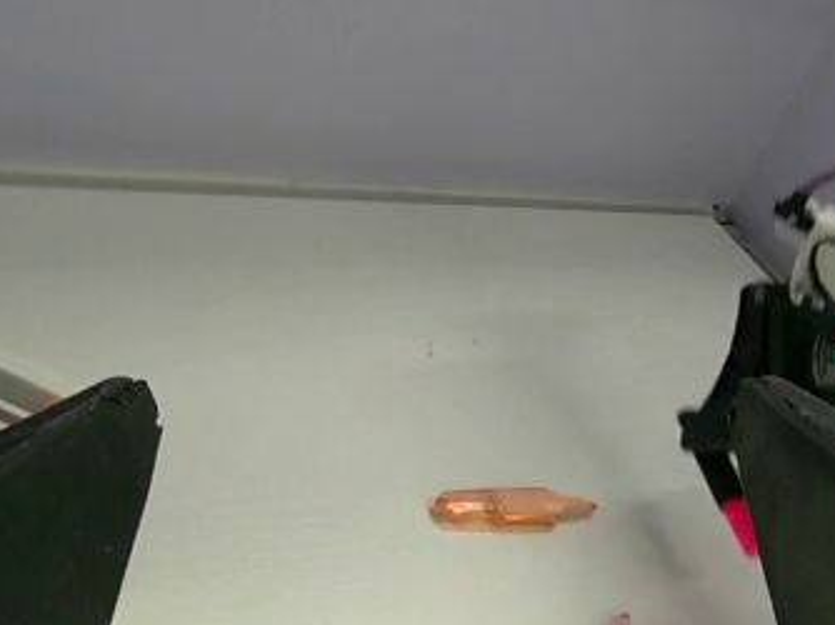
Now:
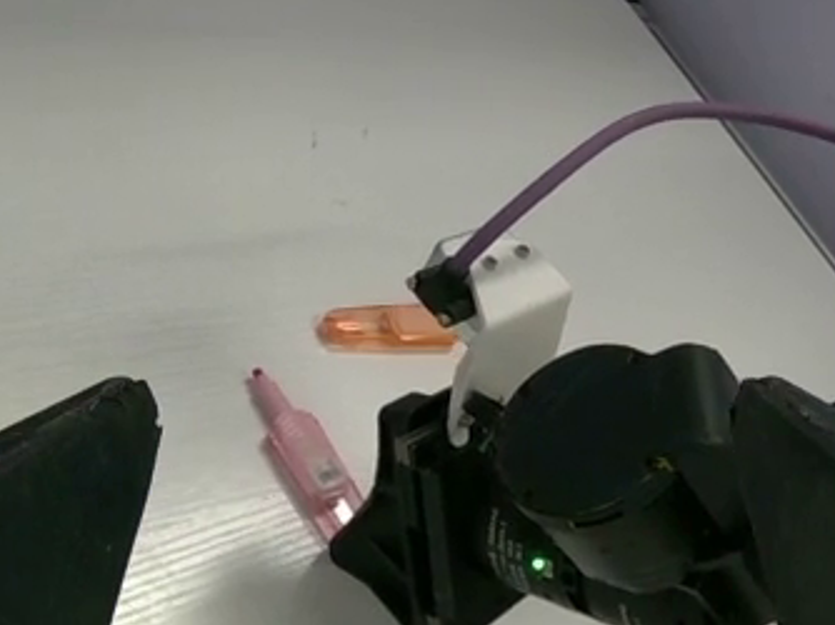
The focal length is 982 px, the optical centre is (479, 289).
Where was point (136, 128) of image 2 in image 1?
[278, 345]
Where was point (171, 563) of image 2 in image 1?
out of view
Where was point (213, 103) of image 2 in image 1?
[343, 323]
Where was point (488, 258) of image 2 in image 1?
moved
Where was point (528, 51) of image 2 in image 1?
[624, 269]
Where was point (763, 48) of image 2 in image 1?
out of view
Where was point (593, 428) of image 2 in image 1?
moved
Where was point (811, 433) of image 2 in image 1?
on the gripper
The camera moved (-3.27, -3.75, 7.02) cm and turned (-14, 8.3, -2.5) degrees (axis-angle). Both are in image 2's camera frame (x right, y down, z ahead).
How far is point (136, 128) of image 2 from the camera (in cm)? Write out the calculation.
Match in image 1: (278, 345)
Lens distortion: small
With the camera's turn undone = (278, 345) rotated by (14, -8.3, 2.5) degrees = (121, 87)
Parallax in y = 87 - 128 = -41 px
Pixels from centre = 87 - 289 = -202 px
Depth = (focal length × move down - pixels from centre × move ahead) / parallax = (982 × (-3.75) - (-202) × 7.02) / (-41) = (-3682.5 - (-1418.04)) / (-41) = -2264.46 / (-41) = 55.2 cm
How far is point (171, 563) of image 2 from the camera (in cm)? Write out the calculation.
Match in image 1: out of view, so can't triangulate
Depth ≈ 42.0 cm
